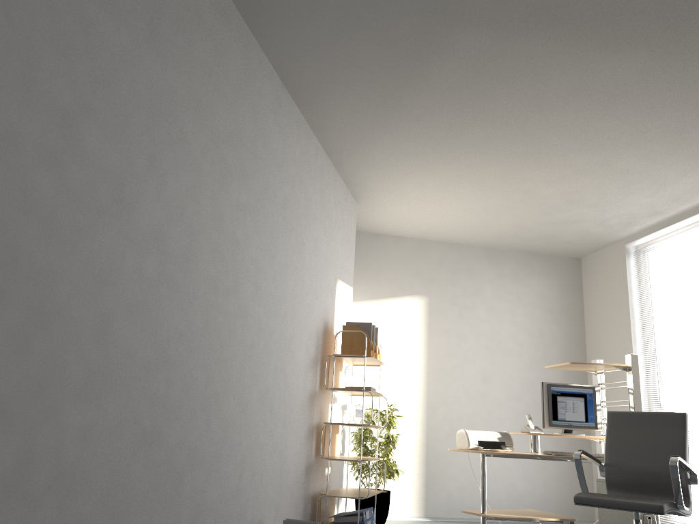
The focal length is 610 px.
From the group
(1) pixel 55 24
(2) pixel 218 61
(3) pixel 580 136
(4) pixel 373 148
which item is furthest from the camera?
(4) pixel 373 148

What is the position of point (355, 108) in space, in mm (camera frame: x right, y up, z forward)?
(45, 1070, 4210)

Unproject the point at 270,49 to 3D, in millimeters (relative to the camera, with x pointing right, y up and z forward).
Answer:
(-470, 1268, 3609)

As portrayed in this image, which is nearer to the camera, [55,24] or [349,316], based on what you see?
[55,24]

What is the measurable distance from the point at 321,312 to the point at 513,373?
3.03m

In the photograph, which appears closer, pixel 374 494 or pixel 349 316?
pixel 374 494

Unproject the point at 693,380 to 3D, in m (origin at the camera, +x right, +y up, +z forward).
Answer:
(3.22, -1.11, 5.68)

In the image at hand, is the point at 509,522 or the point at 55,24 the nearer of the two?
the point at 55,24

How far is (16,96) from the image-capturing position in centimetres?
176

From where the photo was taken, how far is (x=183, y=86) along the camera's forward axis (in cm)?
271

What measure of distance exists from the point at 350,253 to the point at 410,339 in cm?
146

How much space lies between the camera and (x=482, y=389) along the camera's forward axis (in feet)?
21.7

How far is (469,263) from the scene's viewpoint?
698 centimetres

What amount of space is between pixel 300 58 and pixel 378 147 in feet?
4.14

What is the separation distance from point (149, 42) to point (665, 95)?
10.4 feet

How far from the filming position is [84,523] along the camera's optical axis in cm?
202

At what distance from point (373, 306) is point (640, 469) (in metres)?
3.33

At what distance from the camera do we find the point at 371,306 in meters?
6.58

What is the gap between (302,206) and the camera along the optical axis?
4301 millimetres

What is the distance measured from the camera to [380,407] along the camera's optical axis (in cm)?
632

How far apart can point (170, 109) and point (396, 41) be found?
149cm

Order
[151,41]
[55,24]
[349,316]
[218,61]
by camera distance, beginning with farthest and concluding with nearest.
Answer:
[349,316] > [218,61] > [151,41] > [55,24]

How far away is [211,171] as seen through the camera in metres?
2.96
